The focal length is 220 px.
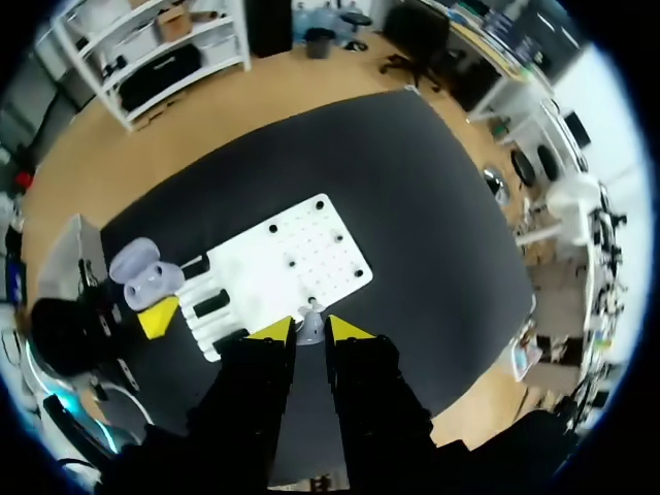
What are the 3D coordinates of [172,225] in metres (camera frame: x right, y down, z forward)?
(-0.256, -0.027, 0.326)

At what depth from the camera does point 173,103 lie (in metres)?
1.266

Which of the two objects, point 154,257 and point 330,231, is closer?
point 154,257

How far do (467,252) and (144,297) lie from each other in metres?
0.476

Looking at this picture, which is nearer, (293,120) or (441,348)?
(441,348)

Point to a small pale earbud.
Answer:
(308, 322)

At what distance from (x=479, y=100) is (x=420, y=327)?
2074mm

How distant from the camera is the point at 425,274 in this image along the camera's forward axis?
1.103ft

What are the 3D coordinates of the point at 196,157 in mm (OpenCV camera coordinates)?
(-773, -532, 1172)

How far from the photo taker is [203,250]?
32.1cm

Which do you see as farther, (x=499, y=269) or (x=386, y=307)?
(x=499, y=269)

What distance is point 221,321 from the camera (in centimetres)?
29.4

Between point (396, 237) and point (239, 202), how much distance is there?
265mm

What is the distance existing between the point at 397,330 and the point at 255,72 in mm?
1969

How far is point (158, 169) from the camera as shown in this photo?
1140 mm

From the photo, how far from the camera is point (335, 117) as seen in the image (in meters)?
0.392

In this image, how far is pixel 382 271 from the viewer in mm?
333

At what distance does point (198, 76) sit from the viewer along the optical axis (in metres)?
1.181
